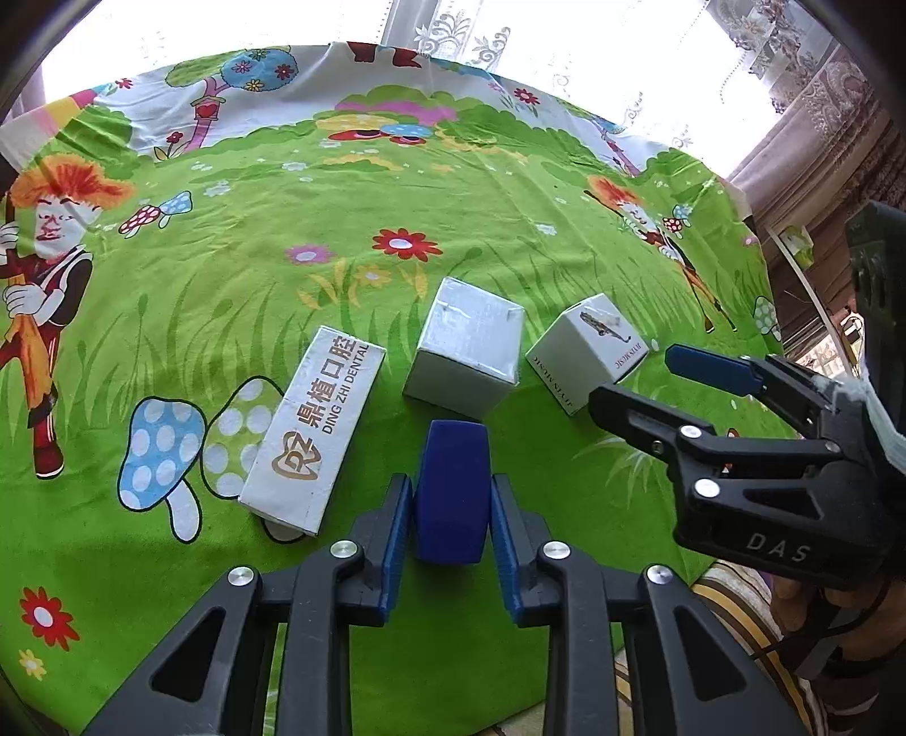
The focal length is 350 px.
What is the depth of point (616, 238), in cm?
29.5
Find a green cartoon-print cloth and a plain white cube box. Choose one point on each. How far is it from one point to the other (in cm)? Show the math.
Green cartoon-print cloth: pixel (510, 187), depth ≈ 27.5 cm
Plain white cube box: pixel (468, 354), depth ≈ 13.1 cm
Gap in the image plane ≈ 17.8 cm
Depth gap = 27.5 - 13.1 = 14.4 cm
Total distance = √(gap in the image plane² + depth gap²) = √(17.8² + 14.4²) = 22.9 cm
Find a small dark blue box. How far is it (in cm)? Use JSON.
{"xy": [452, 490], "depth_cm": 11.0}
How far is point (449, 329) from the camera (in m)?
0.13
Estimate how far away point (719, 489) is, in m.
0.07
